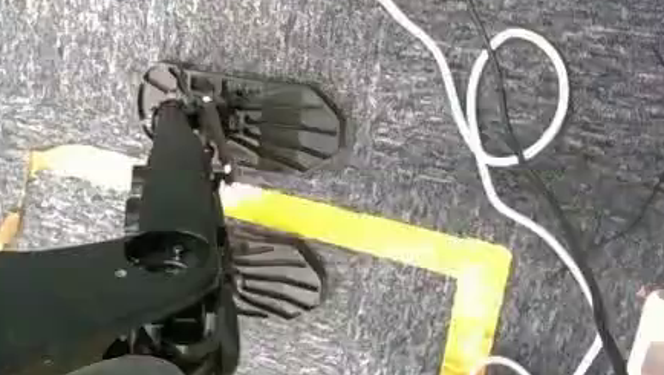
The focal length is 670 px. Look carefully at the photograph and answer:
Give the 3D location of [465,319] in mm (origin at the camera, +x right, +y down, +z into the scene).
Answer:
(138, 138, 760)

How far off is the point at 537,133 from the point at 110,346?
0.487m

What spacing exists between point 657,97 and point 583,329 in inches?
9.56

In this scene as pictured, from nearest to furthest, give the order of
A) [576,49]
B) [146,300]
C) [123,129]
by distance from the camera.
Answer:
1. [146,300]
2. [576,49]
3. [123,129]

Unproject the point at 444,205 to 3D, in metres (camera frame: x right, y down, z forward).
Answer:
(0.112, 0.017, 0.721)

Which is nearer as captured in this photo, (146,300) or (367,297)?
(146,300)

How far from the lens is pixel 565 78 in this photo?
0.645m

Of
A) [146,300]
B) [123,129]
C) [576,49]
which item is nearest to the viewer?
[146,300]

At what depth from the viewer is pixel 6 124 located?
0.860 meters

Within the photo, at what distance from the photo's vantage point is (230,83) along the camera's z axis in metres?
0.722

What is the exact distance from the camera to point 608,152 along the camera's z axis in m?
0.660

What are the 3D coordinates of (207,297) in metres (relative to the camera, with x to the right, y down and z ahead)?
(-0.065, 0.057, 0.347)

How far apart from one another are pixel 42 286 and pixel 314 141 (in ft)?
1.454

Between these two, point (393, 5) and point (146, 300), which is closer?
point (146, 300)

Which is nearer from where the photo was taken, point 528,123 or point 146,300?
point 146,300

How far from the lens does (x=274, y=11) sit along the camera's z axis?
0.697 meters

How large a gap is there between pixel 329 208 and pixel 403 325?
6.08 inches

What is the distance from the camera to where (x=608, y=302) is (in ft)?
2.336

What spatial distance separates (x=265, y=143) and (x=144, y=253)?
0.370 meters

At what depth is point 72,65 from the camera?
795 millimetres

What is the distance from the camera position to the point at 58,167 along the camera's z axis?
2.815 feet

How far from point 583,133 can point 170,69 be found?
0.427 meters

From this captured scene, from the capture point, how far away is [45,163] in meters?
0.862
